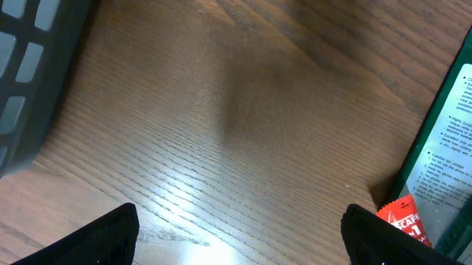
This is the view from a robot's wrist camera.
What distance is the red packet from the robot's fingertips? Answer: 0.168 meters.
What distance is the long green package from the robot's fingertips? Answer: 0.190 meters.
